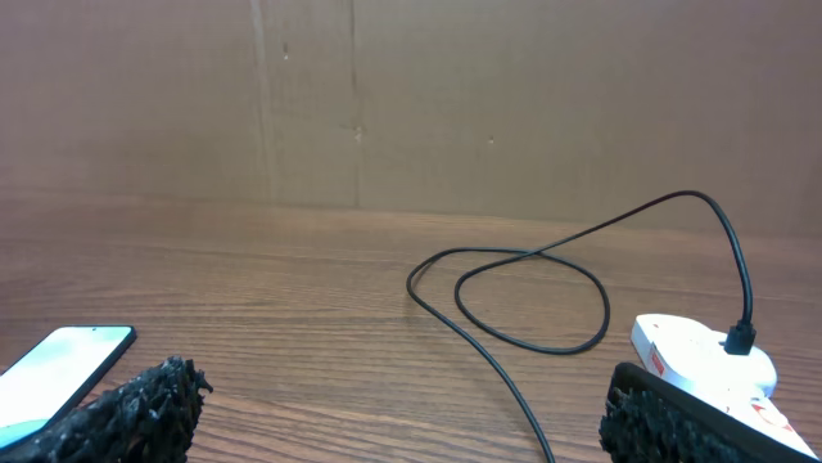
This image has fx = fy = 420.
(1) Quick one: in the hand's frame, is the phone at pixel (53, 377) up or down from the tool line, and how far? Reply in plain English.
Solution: The gripper's vertical error to the phone at pixel (53, 377), expressed in its own frame, is 171 mm down.
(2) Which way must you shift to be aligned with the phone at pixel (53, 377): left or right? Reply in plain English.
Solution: The phone at pixel (53, 377) lies to the gripper's left.
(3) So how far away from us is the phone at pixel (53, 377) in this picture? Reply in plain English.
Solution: From the viewpoint of this photo, the phone at pixel (53, 377) is 327 mm away.
